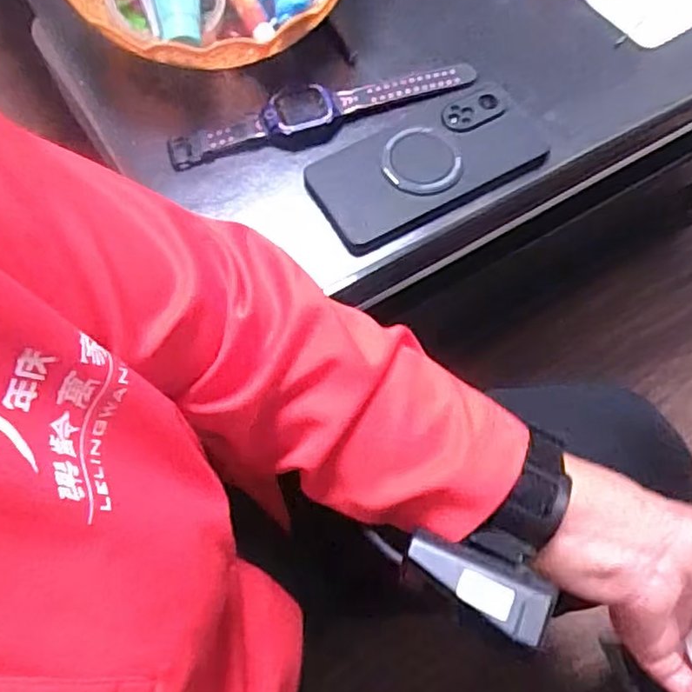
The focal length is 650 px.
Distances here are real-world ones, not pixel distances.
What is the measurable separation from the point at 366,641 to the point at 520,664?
169 millimetres

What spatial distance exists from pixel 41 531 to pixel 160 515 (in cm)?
5.1

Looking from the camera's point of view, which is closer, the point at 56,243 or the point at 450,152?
the point at 56,243

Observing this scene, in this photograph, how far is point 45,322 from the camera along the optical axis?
0.206m

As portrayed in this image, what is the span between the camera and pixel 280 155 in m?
0.465

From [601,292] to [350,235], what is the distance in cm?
59.3

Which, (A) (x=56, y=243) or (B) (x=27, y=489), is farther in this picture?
(A) (x=56, y=243)

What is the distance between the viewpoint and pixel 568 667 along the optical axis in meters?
0.734

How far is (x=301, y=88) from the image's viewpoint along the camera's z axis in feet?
1.556

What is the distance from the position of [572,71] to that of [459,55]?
0.089 metres

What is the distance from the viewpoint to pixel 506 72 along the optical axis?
501mm

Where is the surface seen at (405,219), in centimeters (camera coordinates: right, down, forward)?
(3.9, -8.5, 43.1)

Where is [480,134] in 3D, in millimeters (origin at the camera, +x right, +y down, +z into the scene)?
(96, -151, 462)

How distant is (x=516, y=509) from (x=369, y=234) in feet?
0.654

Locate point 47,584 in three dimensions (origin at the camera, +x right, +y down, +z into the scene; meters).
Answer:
(-0.096, 0.077, 0.206)

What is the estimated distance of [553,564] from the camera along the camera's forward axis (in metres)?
0.318

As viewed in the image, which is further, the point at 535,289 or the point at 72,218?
the point at 535,289

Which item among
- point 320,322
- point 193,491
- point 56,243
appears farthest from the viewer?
point 320,322

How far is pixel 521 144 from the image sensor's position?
0.459 meters

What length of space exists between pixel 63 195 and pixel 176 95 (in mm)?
316

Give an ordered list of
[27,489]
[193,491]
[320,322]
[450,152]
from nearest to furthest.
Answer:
[27,489]
[193,491]
[320,322]
[450,152]

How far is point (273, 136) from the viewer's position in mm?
465

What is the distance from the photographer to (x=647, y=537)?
12.68 inches
